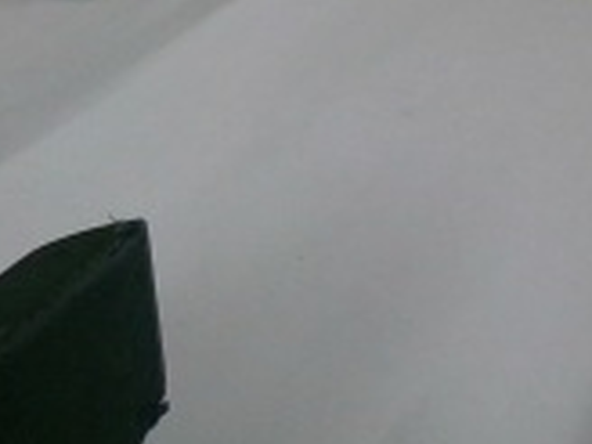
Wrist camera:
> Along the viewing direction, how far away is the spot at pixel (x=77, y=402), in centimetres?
Estimated at 8.0 centimetres.
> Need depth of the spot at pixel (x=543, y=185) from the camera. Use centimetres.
The depth is 18.1 centimetres.
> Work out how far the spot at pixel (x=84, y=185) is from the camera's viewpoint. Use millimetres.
It's roughly 186 millimetres from the lens.
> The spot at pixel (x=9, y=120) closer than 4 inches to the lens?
no
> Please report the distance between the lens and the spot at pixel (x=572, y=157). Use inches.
7.4 inches, roughly.
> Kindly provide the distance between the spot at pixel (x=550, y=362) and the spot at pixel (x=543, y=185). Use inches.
It comes to 1.9 inches.
